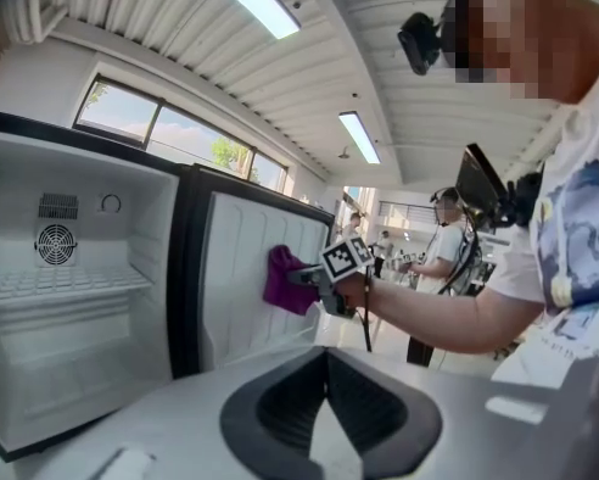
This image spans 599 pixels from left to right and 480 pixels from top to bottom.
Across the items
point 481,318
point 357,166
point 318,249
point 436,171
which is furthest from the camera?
point 357,166

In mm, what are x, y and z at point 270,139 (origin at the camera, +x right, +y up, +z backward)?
(-499, 1681, -2932)

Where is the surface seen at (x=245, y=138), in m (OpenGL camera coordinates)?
(-0.900, 1.660, -2.828)

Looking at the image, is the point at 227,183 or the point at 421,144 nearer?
the point at 227,183

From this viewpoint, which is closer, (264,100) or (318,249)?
(318,249)

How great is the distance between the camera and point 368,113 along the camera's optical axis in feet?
6.588

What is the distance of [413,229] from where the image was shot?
3.428m

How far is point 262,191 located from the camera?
34.4cm

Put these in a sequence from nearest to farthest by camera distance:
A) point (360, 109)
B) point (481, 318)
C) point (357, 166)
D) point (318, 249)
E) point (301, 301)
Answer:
1. point (481, 318)
2. point (301, 301)
3. point (318, 249)
4. point (360, 109)
5. point (357, 166)

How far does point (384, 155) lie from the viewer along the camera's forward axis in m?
2.793

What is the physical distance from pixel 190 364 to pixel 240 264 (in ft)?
0.700

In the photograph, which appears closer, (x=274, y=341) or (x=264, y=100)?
(x=274, y=341)

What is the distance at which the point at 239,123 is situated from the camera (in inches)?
98.00

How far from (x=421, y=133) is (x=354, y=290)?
2.663m

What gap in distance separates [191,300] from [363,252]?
307mm

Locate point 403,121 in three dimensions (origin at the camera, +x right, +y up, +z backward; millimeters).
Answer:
(1229, 1507, -1871)

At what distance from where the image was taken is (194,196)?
25.9cm

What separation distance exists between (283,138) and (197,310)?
3.411 m

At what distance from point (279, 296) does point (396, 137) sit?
2.788 m

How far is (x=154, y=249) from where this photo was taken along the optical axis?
286 millimetres

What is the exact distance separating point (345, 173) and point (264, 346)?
421.0 centimetres

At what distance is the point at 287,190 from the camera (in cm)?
375.9

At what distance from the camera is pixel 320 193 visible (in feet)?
14.239
